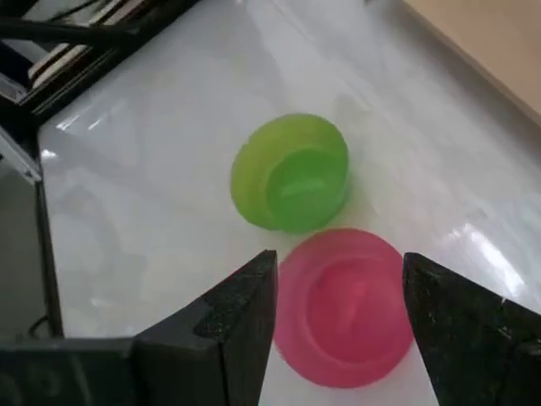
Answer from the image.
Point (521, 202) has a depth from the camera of 28.6 centimeters.
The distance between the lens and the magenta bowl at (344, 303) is 31.5 centimeters.
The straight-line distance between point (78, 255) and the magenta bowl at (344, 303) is 36.6 centimeters.
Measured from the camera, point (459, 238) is 29.8 centimeters away.
